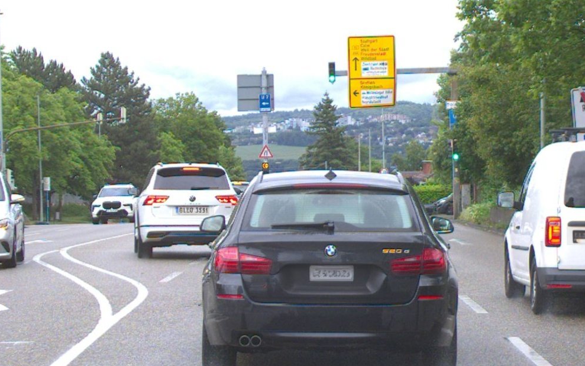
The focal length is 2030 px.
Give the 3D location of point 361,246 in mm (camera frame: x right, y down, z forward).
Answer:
(458, 415, 13386)

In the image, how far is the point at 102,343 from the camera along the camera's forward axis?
17352 millimetres

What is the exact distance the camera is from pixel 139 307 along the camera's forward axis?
21413 millimetres

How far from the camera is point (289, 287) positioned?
13353 mm

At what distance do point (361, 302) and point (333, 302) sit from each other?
0.20 m

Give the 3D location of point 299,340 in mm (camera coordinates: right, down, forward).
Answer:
(47, 1023, 13233)

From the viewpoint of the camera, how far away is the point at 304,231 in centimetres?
1345

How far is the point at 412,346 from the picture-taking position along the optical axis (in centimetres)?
1326

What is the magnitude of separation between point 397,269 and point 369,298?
264 mm

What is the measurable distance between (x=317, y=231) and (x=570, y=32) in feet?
113

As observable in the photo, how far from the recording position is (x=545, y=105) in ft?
190

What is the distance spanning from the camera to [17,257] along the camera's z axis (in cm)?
3176

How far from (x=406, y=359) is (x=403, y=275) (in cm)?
102

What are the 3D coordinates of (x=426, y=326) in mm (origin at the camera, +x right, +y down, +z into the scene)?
(872, 926, 13229)

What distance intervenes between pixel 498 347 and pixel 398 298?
3961 mm

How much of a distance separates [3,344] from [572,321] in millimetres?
5758

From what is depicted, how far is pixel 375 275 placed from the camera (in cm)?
1339

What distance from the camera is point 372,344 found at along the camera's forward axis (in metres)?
13.2
